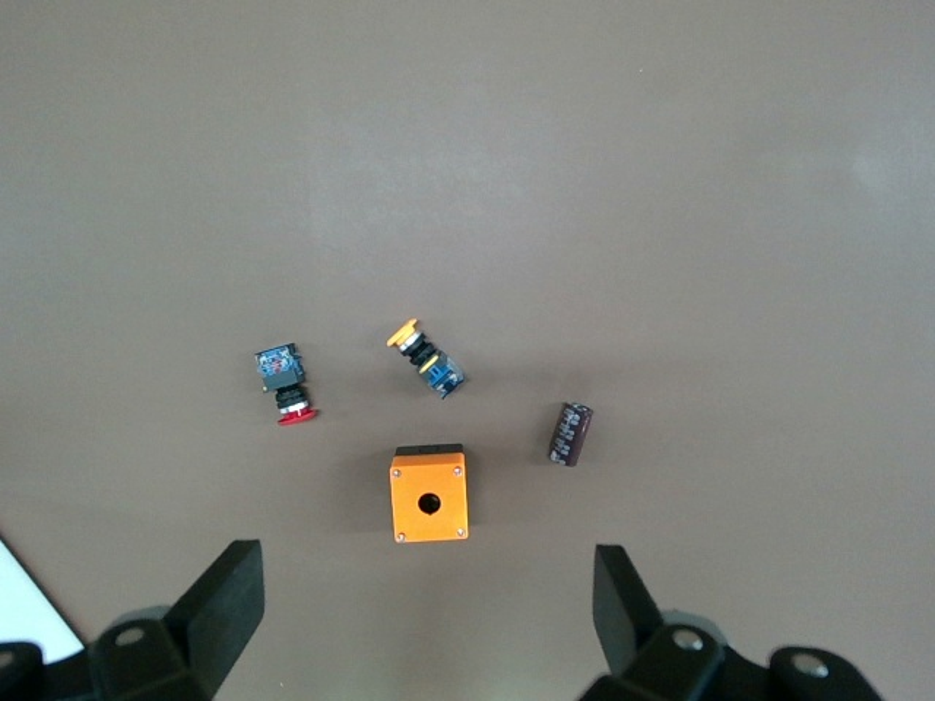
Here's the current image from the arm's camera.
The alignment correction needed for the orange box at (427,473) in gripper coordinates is 2.8 cm to the left and 9.9 cm down.
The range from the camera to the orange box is 54.1 cm.
